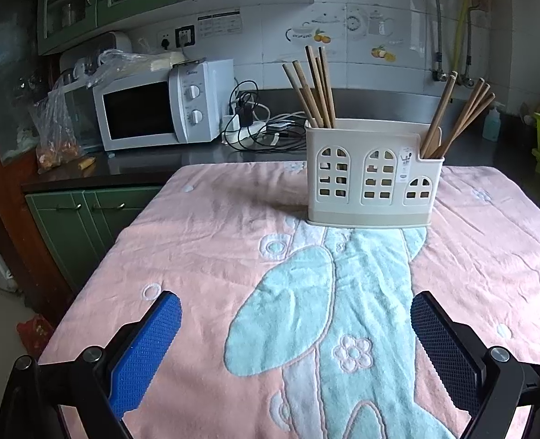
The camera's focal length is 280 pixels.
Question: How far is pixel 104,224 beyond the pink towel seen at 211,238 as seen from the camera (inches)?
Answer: 16.4

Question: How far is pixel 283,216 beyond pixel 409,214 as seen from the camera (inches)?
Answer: 2.4

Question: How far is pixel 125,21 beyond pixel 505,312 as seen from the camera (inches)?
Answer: 19.4

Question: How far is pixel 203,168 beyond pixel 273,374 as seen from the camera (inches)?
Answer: 16.0

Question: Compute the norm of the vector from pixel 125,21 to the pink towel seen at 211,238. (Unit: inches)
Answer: 35.0

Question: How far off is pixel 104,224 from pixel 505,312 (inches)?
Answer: 39.5

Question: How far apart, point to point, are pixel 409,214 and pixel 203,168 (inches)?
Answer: 17.7

